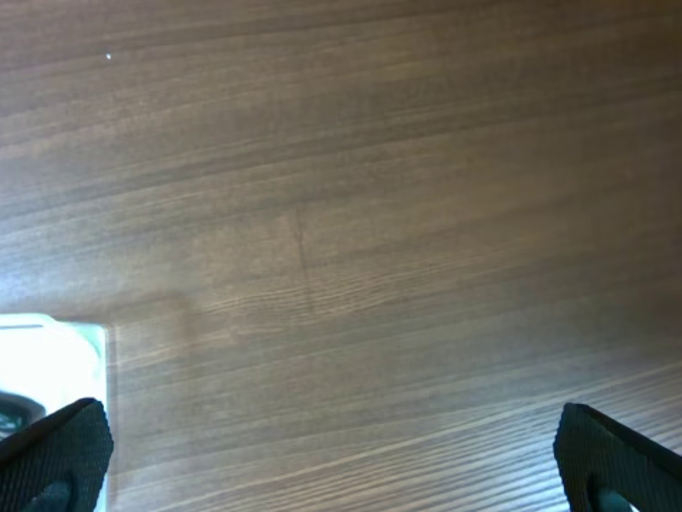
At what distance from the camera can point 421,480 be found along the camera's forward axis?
397mm

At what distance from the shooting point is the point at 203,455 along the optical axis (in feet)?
1.269

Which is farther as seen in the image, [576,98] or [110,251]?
[576,98]

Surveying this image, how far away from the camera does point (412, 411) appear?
15.88 inches

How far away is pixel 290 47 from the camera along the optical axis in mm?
432

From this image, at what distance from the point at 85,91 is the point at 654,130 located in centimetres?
54.0

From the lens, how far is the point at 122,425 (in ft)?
1.262

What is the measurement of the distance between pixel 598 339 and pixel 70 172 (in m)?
0.501

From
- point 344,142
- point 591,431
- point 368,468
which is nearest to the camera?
point 591,431

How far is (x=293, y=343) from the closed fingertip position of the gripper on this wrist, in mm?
313

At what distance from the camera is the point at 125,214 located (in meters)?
0.404

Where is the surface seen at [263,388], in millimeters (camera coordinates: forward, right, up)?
(396, -67, -115)

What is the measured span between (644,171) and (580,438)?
44.9 centimetres

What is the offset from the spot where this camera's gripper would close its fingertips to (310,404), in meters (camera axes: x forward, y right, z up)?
(0.303, -0.025, -0.094)

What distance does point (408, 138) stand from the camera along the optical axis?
0.431 meters

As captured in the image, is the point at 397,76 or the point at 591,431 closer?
the point at 591,431

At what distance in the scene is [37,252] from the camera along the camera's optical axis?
0.395 meters

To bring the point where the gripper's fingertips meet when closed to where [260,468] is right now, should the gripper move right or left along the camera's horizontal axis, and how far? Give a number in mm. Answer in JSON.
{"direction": "left", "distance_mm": 66}

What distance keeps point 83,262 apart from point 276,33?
274mm

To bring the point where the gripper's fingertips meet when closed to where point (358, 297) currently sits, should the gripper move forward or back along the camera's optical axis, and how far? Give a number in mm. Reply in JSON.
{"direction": "forward", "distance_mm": 316}

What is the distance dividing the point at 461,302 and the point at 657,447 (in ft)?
1.147

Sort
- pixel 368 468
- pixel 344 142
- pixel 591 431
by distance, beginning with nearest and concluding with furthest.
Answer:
pixel 591 431, pixel 368 468, pixel 344 142

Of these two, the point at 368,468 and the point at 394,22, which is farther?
the point at 394,22

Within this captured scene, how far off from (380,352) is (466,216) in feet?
0.481

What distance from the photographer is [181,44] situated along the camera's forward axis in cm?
42.5

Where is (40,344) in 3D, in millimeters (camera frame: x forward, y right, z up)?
(387, -256, -76)

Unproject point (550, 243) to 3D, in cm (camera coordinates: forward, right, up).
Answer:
(42.9, 19.5, 1.1)
